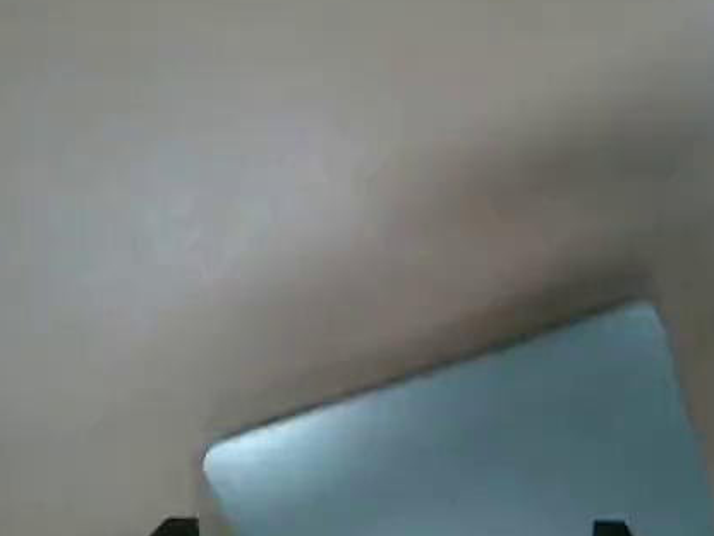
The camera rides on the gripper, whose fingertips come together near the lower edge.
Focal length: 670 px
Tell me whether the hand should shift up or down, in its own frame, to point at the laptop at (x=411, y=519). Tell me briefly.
Move down.
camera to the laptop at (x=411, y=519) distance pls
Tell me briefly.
Roughly 307 mm from the viewpoint.
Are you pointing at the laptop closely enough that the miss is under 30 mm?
No.
